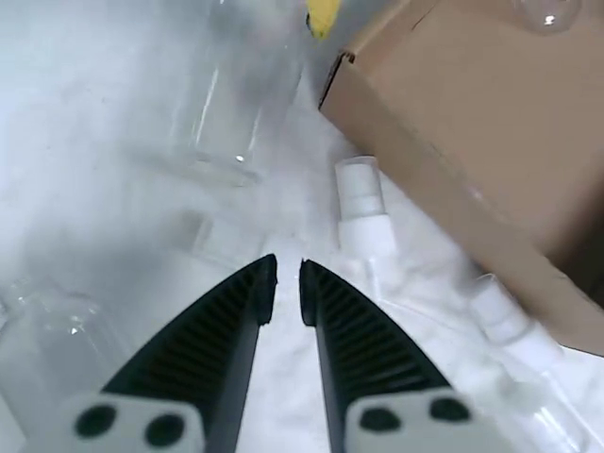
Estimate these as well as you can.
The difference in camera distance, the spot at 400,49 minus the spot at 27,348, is 4.2 centimeters.
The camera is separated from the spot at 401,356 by 9.4 centimeters.
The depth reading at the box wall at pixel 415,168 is 17.3 centimeters.
